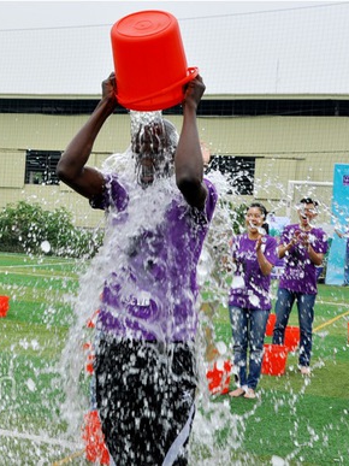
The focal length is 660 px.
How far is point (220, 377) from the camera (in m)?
7.008
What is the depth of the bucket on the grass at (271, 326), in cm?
1134.4
